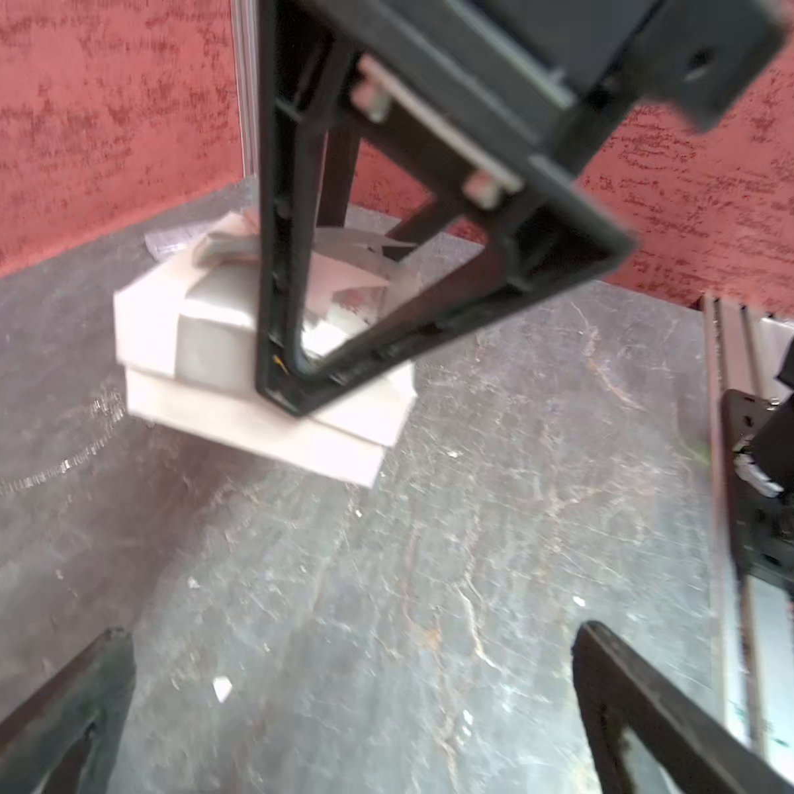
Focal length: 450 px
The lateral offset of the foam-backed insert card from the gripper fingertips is 1.5 in to the left.
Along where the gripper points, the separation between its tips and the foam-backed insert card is 1.6 in.
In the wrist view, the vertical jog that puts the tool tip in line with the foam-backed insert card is 2.2 in up.
